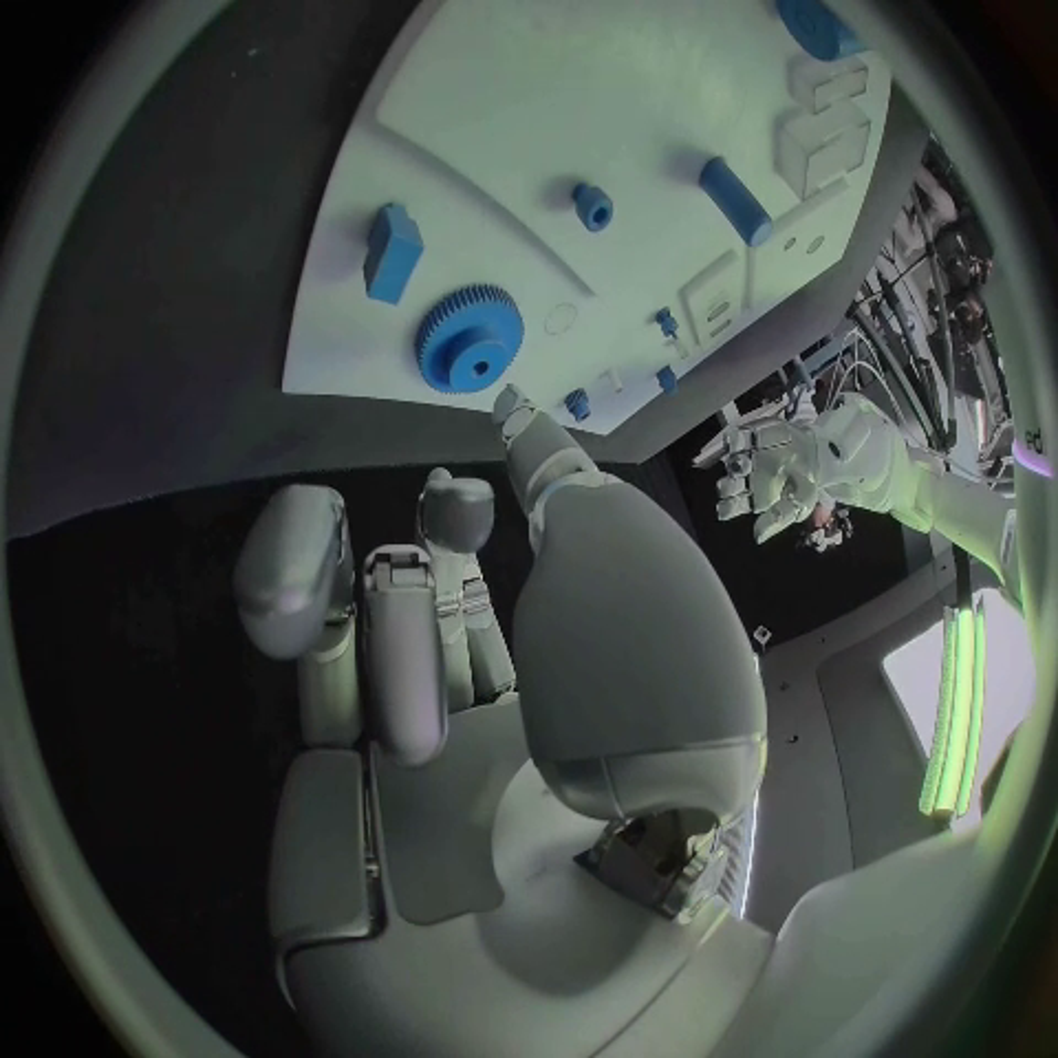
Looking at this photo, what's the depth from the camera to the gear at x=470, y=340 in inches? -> 5.2 inches.
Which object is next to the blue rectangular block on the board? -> The large blue gear is next to the rectangular block.
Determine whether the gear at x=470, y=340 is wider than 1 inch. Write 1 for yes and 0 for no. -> 1
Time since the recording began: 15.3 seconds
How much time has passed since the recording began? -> 15.3 seconds
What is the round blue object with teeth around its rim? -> It is a gear with a raised hub and a hole in the middle.
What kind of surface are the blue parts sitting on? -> They are on a pale board with raised and recessed shapes.
